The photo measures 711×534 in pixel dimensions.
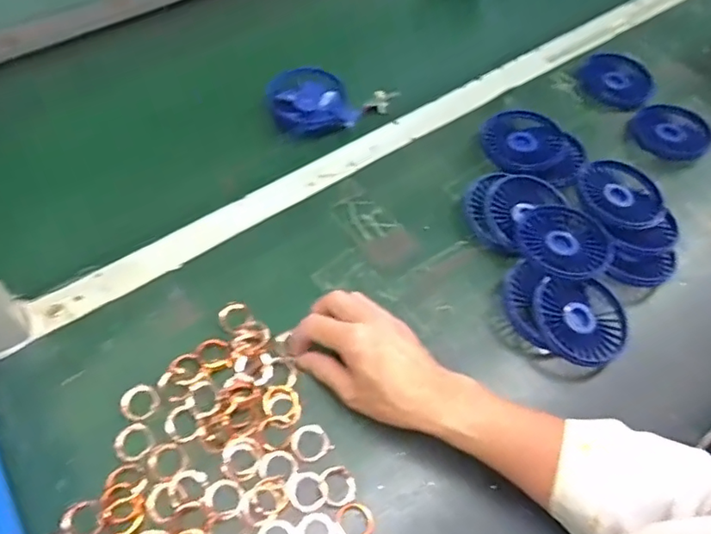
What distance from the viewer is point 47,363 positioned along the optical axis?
47.4 centimetres

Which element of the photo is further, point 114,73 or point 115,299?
point 114,73

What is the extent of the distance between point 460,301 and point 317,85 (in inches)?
12.42

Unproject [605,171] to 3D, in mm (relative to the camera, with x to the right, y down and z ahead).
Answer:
(255, -97, 579)

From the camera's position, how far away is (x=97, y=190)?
2.757ft

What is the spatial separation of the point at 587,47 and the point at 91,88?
696 millimetres

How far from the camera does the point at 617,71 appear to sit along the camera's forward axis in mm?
693

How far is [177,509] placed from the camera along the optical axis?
1.355 ft

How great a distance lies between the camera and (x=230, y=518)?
41.7 cm

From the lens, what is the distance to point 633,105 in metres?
0.683

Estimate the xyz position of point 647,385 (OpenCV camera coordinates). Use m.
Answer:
(0.260, 0.105, 0.505)

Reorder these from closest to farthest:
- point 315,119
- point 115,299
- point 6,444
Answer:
point 6,444 < point 115,299 < point 315,119

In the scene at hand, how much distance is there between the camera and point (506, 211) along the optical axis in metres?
0.559

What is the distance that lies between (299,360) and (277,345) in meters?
0.024

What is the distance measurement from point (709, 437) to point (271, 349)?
383 millimetres

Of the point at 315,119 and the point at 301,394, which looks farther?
the point at 315,119

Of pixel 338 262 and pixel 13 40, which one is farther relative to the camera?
pixel 13 40

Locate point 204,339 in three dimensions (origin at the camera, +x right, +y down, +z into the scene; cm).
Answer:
(-13.0, 6.2, 48.7)

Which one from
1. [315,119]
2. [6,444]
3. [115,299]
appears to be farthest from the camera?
[315,119]

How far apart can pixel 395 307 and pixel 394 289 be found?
17 millimetres

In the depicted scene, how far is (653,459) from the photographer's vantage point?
0.400 m

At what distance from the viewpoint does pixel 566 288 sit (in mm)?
519

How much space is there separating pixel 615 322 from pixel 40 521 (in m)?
0.494
